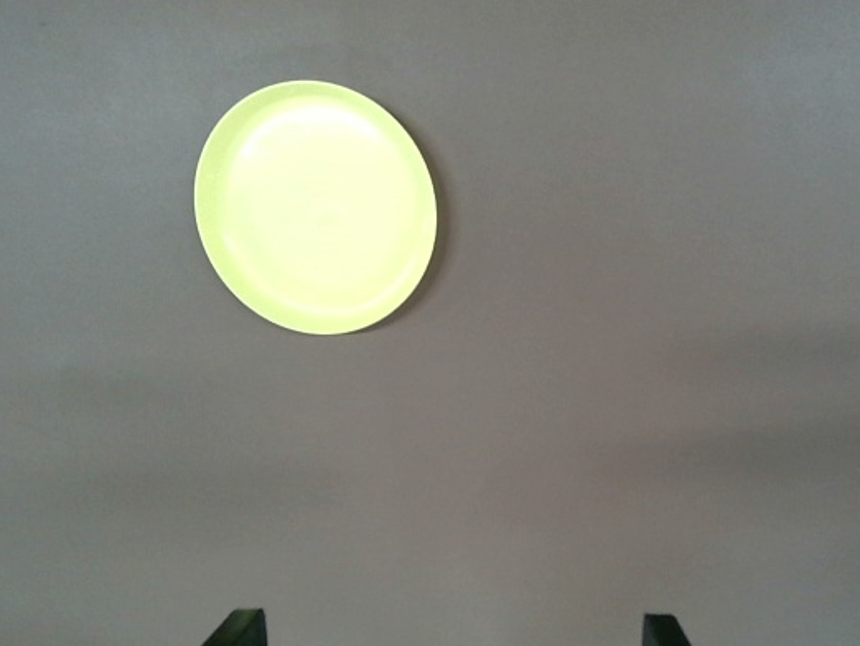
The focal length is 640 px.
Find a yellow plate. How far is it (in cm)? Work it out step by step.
Position in the image: (313, 188)
Edges: (315, 81), (315, 333)
Size in the image = 333 − 81 = 252 px
Physical size ≈ 18.7 cm
Distance = focal length × physical size / size in the image = 640 × 18.7 / 252 = 47.5 cm
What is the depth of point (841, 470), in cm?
54.6
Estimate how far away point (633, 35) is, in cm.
45.2
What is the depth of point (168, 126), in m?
0.482
